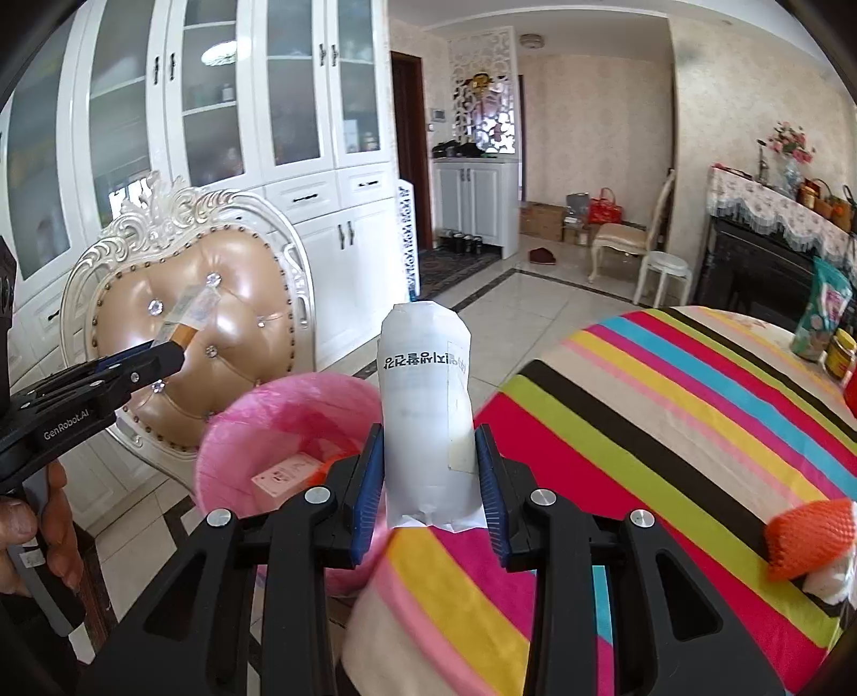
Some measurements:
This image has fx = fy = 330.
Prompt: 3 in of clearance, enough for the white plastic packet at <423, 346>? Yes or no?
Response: yes

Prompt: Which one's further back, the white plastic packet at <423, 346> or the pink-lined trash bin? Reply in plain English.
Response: Between the white plastic packet at <423, 346> and the pink-lined trash bin, the object deeper in the scene is the pink-lined trash bin.

